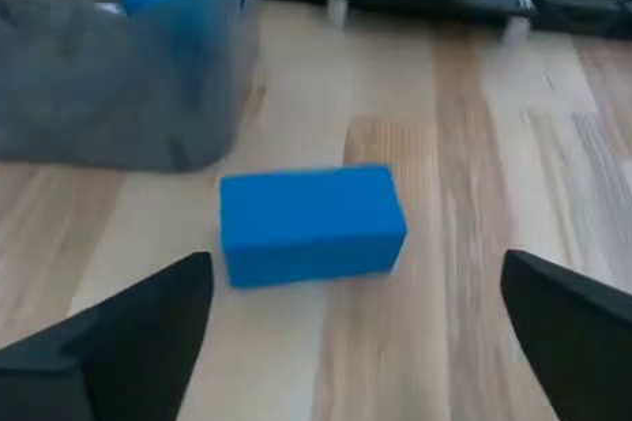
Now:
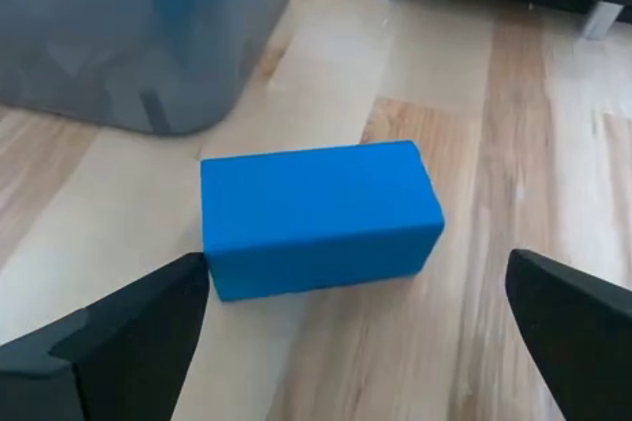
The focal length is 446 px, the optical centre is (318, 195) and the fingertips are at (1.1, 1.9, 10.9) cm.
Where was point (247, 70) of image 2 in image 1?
[241, 109]
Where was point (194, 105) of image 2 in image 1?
[203, 143]
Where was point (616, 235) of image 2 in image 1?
[549, 202]
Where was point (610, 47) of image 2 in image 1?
[526, 50]
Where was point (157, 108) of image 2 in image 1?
[179, 149]
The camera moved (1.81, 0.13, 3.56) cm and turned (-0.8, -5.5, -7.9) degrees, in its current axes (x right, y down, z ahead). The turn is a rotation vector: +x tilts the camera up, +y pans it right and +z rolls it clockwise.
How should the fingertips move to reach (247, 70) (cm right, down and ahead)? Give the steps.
Same point in image 1: (241, 109)
Lens distortion: small
With the camera's turn undone = (241, 109) rotated by (0.8, 5.5, 7.9) degrees = (297, 97)
Disparity in x = 297 - 247 = 50 px
Pixels from centre = 297 - 318 = -21 px
Depth = (focal length * move right - pixels from centre * move ahead) / disparity = (446 * 1.81 - (-21) * 3.56) / 50 = (807.26 - (-74.76)) / 50 = 882.02 / 50 = 17.6 cm
Right of the camera = (x - centre x) * depth / focal length = (247 - 318) * 17.6 / 446 = -2.8 cm
Down from the camera = (y - centre y) * depth / focal length = (70 - 195) * 17.6 / 446 = -4.9 cm
From the fingertips = (right, down, depth) - fingertips = (-2.8, -4.9, 17.6) - (1.1, 1.9, 10.9) = (-3.9, -6.8, 6.7) cm
Is that point where the fingertips would close? no
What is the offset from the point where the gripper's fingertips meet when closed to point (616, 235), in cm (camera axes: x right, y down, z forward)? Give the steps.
Same point in image 1: (549, 202)
Lens distortion: small
With the camera's turn undone = (549, 202) rotated by (0.8, 5.5, 7.9) degrees = (603, 233)
Disparity in x = 603 - 616 = -13 px
Pixels from centre = 603 - 318 = 285 px
Depth = (focal length * move right - pixels from centre * move ahead) / disparity = (446 * 1.81 - 285 * 3.56) / (-13) = (807.26 - 1014.6) / (-13) = -207.34 / (-13) = 15.9 cm
Right of the camera ~ 10.8 cm
Down from the camera ~ 1.4 cm
From the fingertips = (right, down, depth) - fingertips = (10.8, 1.4, 15.9) - (1.1, 1.9, 10.9) = (9.7, -0.5, 5.0) cm
Is that point where the fingertips would close? no
